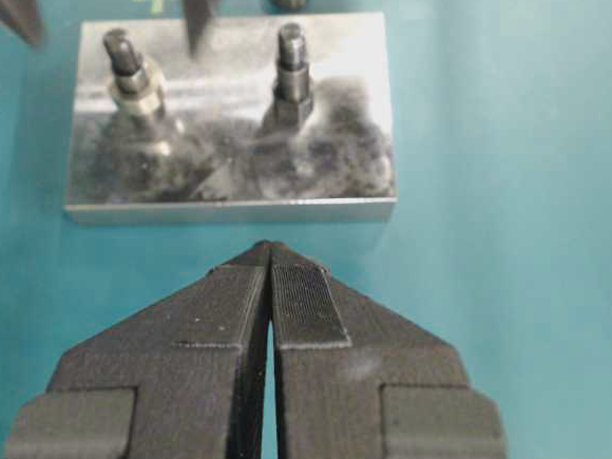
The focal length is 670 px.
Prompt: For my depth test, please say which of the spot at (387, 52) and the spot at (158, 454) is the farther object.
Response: The spot at (387, 52).

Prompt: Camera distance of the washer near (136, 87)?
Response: 0.287 m.

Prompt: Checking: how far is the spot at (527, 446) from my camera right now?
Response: 0.277 m.

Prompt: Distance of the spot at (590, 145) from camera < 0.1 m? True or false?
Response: False.

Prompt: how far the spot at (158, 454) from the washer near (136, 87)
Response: 0.240 m.

